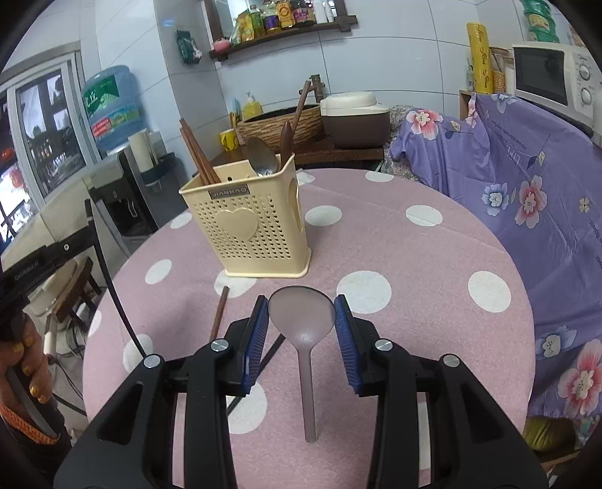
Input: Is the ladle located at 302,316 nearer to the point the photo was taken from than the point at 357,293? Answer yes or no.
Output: yes
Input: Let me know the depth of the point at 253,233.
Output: The point at 253,233 sits about 11.2 inches away.
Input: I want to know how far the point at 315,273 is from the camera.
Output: Roughly 12.8 inches from the viewpoint.
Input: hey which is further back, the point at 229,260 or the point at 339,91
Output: The more distant is the point at 339,91.
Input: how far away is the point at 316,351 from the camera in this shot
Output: Roughly 9.1 inches from the viewpoint.
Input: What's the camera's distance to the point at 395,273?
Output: 11.6 inches or so.
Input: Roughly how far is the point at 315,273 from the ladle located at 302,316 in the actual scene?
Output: That's roughly 8.5 inches.
